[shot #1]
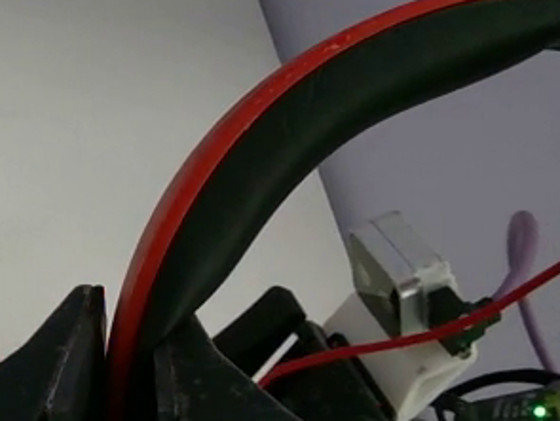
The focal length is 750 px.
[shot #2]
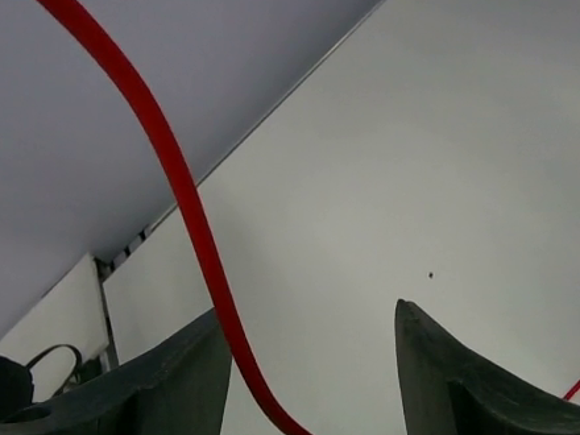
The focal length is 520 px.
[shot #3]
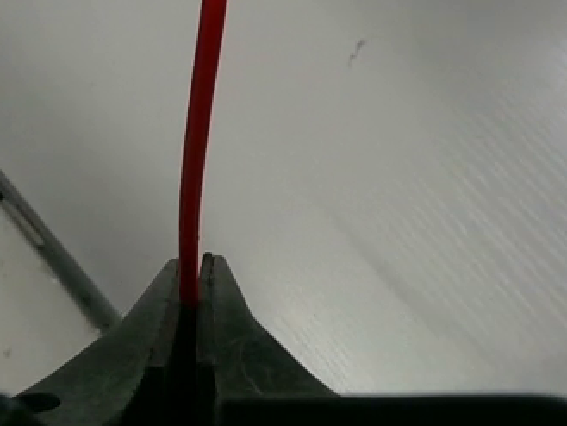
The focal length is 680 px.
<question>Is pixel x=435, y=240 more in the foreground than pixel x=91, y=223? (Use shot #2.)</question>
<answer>Yes.</answer>
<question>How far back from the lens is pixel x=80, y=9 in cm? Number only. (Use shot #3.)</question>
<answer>35.1</answer>
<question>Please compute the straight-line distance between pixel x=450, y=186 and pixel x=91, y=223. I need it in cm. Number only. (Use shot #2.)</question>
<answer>50.1</answer>
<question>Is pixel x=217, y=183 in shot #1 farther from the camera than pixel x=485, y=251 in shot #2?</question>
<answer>No.</answer>
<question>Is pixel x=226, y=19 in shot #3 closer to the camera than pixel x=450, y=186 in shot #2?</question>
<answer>Yes.</answer>
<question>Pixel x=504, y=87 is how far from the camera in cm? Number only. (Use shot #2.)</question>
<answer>42.4</answer>
